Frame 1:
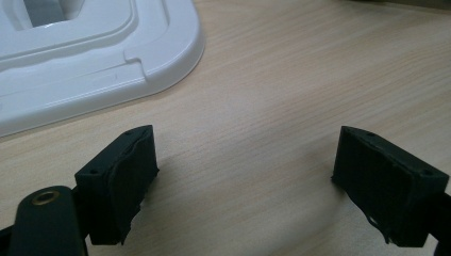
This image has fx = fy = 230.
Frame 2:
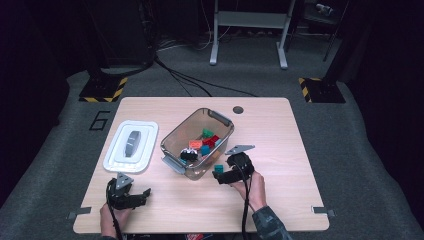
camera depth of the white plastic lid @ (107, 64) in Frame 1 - 123 millimeters
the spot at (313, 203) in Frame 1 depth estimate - 102 millimeters
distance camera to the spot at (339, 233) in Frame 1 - 97 millimeters
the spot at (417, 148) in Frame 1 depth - 114 millimeters
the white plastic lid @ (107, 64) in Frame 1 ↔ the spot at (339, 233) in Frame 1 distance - 139 millimeters
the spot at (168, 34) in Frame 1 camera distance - 129 millimeters
